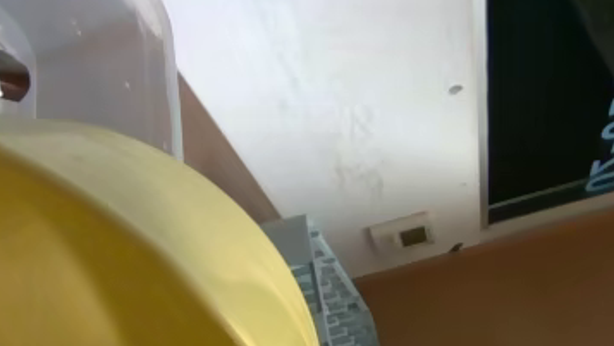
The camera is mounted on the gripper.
Prompt: How far is the spot at pixel (360, 35) away from the spot at pixel (351, 202)? (Unit: meters) A rough figure will do.
Response: About 0.38 metres.

Prompt: Seen from the camera, which is farther off, the spot at pixel (525, 207) or the spot at pixel (360, 35)?
Response: The spot at pixel (525, 207).

Prompt: Could you tell me how far apart the spot at pixel (506, 329) and the spot at pixel (470, 76) really are? (Unit: meters) A rough figure will do.
Response: About 0.60 metres.

Prompt: So how far is the spot at pixel (542, 167) from the spot at pixel (525, 207)? (Unit: meters) A rough figure will do.
Response: About 0.15 metres.

Prompt: I'd like to know which is nearer the camera: the spot at pixel (506, 329) or the spot at pixel (470, 76).
Response: The spot at pixel (470, 76).

Prompt: Along the viewing direction, how far away is the spot at pixel (351, 202)? (Unit: meters) A rough figure will do.
Response: About 1.00 metres.

